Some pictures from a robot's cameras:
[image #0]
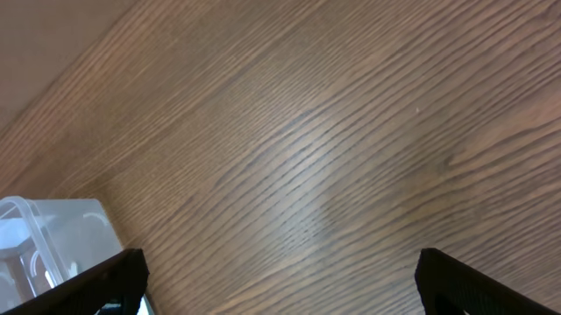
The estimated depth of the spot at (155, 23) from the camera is 358 millimetres.
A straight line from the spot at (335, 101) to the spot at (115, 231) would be 316 millimetres long.
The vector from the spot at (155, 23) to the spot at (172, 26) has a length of 26 millimetres.
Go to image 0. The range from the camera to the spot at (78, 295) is 65 millimetres.
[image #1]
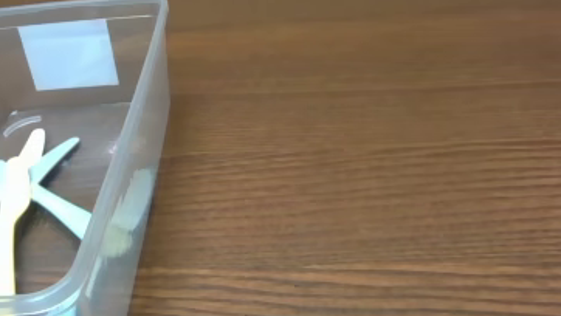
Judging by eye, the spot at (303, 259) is 315 millimetres from the camera.
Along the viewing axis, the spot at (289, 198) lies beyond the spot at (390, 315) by 75 millimetres.
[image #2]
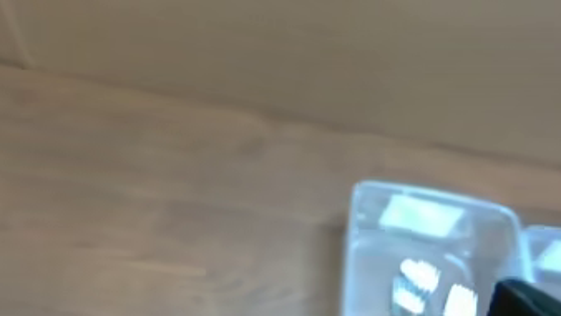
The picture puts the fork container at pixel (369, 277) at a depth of 685 millimetres.
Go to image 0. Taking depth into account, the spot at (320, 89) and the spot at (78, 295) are 273 millimetres apart.
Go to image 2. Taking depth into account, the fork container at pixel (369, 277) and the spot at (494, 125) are 272 millimetres apart.
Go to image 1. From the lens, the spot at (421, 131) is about 423 millimetres away.
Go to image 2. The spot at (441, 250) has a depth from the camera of 715 millimetres.
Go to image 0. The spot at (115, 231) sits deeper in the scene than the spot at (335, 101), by 66 millimetres.
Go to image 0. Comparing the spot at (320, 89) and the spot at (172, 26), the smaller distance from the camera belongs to the spot at (320, 89).
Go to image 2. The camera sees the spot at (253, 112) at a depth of 807 millimetres.
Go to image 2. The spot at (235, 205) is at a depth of 717 millimetres.
